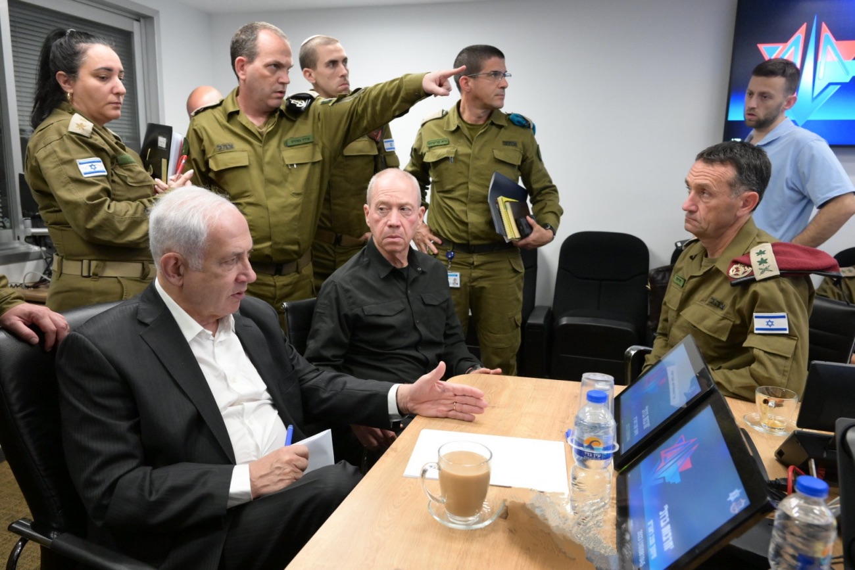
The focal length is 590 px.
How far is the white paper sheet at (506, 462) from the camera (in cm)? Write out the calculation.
Opposite edges: (410, 454), (567, 468)
Physical size: about 34.5 cm
Apparent size = sqrt((567 - 410)^2 + (468 - 454)^2) = 158 px
Distance from the camera = focal length * physical size / apparent size = 590 * 34.5 / 158 = 128.8 cm
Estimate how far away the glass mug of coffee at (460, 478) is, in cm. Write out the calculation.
Opposite edges: (458, 440), (459, 525)
Physical size: about 15.3 cm
Apparent size = sqrt((459 - 458)^2 + (525 - 440)^2) = 85 px
Distance from the camera = focal length * physical size / apparent size = 590 * 15.3 / 85 = 106.2 cm
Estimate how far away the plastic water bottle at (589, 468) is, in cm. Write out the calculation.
Opposite edges: (590, 389), (595, 528)
Physical size: about 27.4 cm
Apparent size = sqrt((595 - 590)^2 + (528 - 389)^2) = 139 px
Distance from the camera = focal length * physical size / apparent size = 590 * 27.4 / 139 = 116.3 cm
